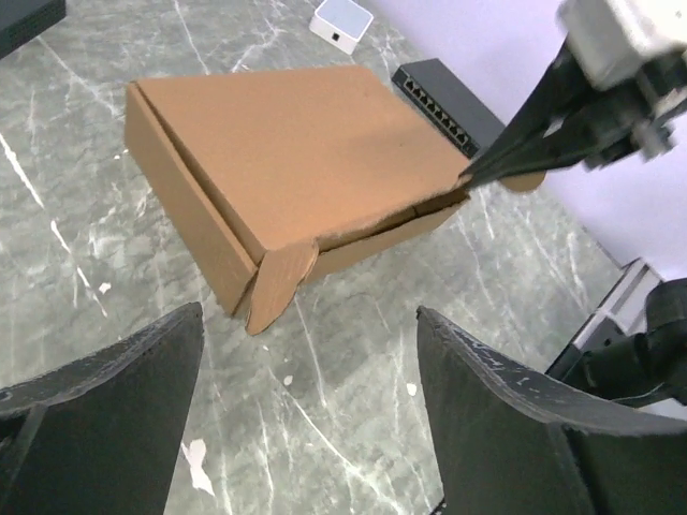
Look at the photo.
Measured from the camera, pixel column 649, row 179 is 63.7 cm away.
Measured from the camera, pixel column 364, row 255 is 42.1 cm away.
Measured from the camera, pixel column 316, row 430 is 32.2 cm away.
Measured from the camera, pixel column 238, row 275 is 30.5 cm away.
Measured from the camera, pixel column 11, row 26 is 36.6 cm away.
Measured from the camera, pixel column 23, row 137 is 34.2 cm away.
